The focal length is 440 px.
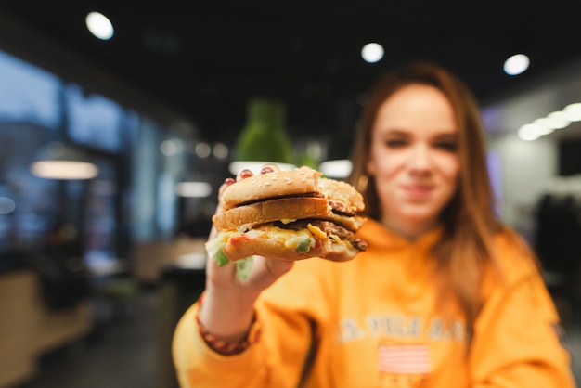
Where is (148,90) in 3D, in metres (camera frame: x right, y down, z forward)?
(-2.64, -1.92, 8.08)

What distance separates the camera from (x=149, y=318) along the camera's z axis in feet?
23.7

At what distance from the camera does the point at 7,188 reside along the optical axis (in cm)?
514

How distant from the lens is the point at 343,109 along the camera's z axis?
232 inches

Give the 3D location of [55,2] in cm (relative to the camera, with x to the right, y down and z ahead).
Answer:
(-234, -191, 434)

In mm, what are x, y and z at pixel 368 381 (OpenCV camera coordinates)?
(222, 529, 1233)

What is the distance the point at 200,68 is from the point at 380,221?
516 cm

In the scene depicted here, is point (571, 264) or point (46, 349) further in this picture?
point (571, 264)

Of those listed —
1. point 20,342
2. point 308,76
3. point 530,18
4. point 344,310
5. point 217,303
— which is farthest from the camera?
point 308,76

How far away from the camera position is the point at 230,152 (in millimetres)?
11000

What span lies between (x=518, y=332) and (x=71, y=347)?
571 centimetres

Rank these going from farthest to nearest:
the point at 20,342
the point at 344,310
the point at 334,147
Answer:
the point at 334,147 > the point at 20,342 > the point at 344,310

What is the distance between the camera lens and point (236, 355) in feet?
3.42

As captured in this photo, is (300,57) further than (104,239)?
No

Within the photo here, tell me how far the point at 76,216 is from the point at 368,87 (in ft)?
16.8

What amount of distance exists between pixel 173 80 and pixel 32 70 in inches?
81.7

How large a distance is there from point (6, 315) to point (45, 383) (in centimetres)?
82

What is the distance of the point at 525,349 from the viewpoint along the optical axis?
126 centimetres

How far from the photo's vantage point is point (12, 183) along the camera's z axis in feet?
17.3

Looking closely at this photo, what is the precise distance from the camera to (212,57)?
5566 millimetres

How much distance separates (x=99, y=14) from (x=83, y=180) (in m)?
5.16

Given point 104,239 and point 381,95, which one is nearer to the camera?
point 381,95

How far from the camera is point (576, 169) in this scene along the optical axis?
7.33 m
